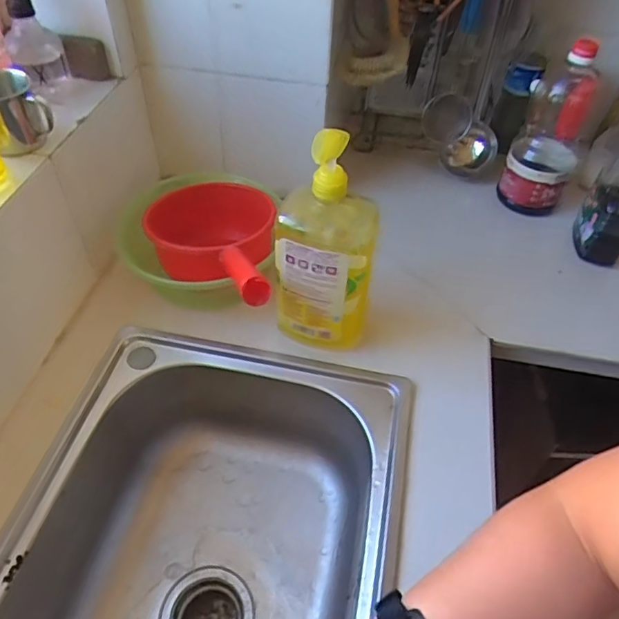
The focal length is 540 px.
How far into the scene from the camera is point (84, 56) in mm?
715

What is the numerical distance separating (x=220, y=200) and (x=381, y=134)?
377mm

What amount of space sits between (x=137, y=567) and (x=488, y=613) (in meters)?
0.505

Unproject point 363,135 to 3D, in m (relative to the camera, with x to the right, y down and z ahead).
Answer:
(0.098, -0.321, 0.996)

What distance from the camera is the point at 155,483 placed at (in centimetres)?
77.3

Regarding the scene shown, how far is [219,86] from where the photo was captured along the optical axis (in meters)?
0.759

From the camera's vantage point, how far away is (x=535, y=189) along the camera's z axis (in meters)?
0.883

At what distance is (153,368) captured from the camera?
0.683 meters

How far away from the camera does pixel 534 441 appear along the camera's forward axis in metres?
1.018

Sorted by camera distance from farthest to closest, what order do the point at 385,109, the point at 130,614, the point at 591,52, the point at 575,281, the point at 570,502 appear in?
the point at 385,109
the point at 575,281
the point at 591,52
the point at 130,614
the point at 570,502

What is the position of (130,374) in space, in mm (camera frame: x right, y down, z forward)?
(-223, 81, 676)

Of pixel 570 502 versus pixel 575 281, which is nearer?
pixel 570 502

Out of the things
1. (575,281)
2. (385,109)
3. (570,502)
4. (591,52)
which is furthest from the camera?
(385,109)

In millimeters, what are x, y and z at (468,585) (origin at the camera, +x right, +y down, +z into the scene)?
(101, 176, 345)

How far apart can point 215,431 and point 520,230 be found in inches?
23.27

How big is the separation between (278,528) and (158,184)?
53.5cm

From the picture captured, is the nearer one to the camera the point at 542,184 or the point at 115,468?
the point at 115,468

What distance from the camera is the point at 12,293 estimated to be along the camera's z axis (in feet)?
2.006

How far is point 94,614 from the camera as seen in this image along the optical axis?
644 millimetres

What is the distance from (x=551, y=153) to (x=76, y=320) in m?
0.734

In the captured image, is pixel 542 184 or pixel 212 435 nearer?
pixel 212 435

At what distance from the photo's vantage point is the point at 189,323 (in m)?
0.783

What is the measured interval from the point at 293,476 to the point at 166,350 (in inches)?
9.93
